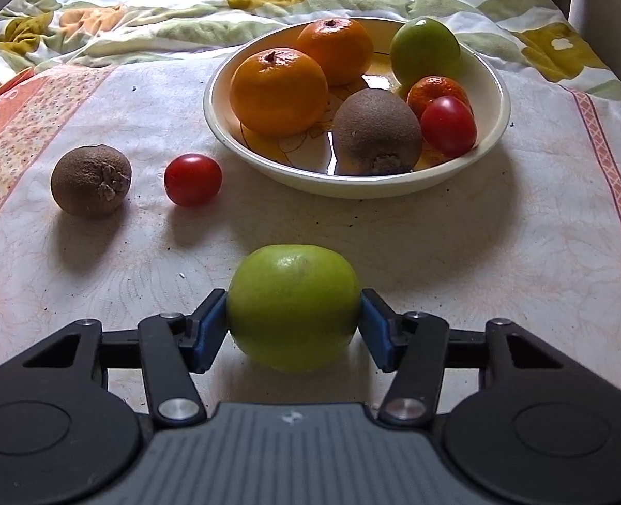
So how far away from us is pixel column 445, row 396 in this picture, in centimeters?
14.8 cm.

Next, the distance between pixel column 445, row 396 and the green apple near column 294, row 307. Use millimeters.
81 mm.

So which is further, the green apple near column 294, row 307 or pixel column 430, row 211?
Pixel column 430, row 211.

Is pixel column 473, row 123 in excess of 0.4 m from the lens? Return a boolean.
False

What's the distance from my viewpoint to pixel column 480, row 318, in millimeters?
170 mm.

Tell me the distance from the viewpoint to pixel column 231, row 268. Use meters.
0.197 m.

